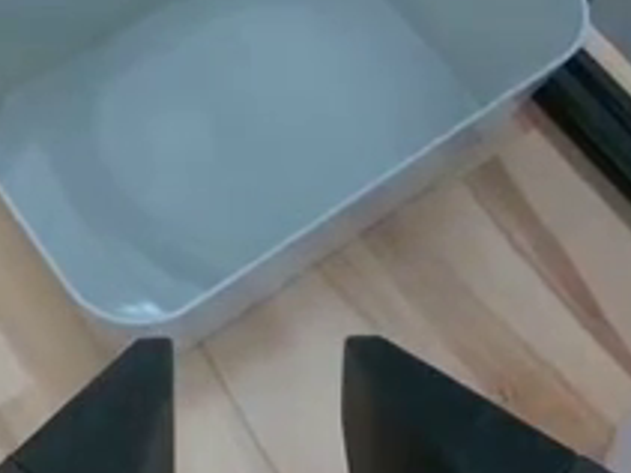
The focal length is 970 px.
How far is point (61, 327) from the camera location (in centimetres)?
34.5

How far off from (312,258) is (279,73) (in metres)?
0.089

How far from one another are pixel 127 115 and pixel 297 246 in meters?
0.113

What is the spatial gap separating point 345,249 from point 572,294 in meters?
0.086

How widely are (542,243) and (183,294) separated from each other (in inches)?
5.44

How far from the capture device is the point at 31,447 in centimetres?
7.6

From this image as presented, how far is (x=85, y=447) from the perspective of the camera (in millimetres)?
76

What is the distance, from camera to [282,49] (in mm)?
401

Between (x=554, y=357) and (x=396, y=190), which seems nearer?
(x=396, y=190)

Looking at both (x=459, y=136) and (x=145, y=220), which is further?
(x=145, y=220)

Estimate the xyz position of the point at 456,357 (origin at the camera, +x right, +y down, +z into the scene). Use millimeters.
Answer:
(49, 43, 365)

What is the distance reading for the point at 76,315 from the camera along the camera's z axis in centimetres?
34.7

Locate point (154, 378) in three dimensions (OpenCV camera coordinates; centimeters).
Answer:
(-1.6, 1.4, 9.3)

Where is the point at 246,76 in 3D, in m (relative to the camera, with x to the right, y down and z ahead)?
(-0.029, -0.065, 0.394)

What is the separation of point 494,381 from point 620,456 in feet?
0.153

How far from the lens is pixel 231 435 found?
0.341 meters

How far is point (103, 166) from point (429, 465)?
30.6 cm

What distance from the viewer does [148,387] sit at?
3.58 inches

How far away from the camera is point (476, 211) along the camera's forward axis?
1.274 feet

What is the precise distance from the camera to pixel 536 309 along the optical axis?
0.377 meters
